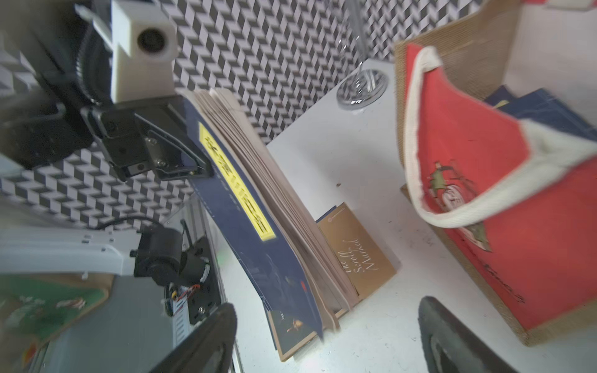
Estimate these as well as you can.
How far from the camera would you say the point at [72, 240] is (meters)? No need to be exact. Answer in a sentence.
I'd say 0.31 m.
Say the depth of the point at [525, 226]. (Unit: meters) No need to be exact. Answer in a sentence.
The depth is 0.16 m.
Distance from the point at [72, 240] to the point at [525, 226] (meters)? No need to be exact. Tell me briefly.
Around 0.54 m.
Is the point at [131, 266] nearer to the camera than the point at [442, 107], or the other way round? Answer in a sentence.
The point at [442, 107] is closer.
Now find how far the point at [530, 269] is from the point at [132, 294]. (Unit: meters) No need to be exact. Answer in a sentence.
It comes to 0.76 m.
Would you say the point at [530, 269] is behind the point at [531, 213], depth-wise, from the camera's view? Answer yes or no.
yes
